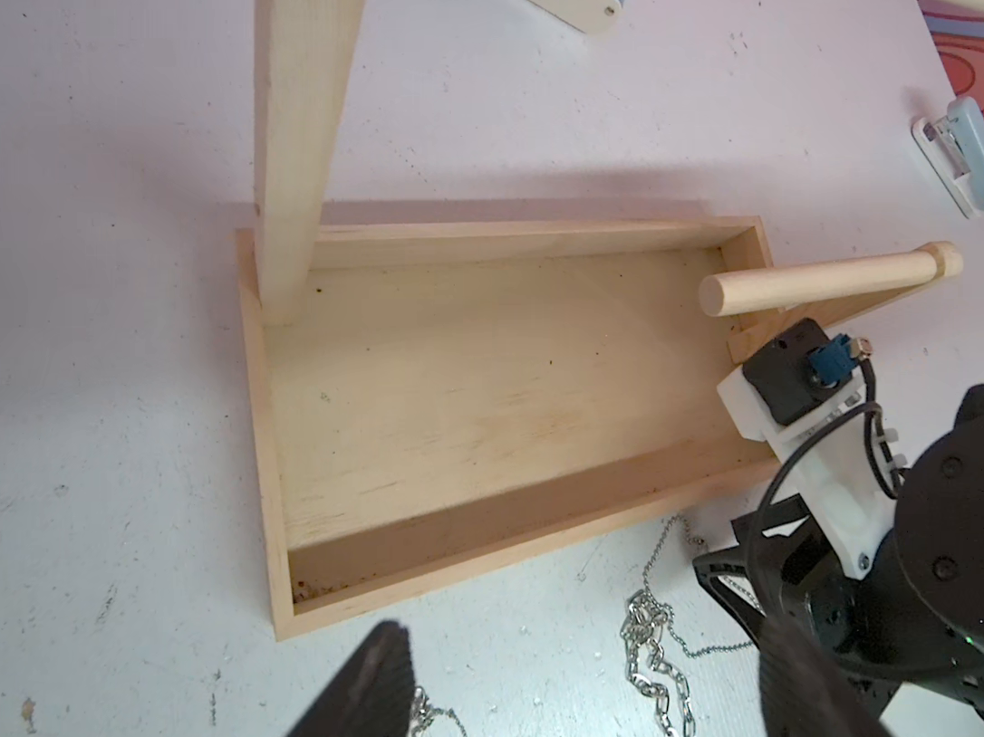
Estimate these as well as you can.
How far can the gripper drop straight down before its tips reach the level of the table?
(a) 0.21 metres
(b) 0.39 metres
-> a
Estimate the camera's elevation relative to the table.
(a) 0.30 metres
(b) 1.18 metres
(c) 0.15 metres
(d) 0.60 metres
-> a
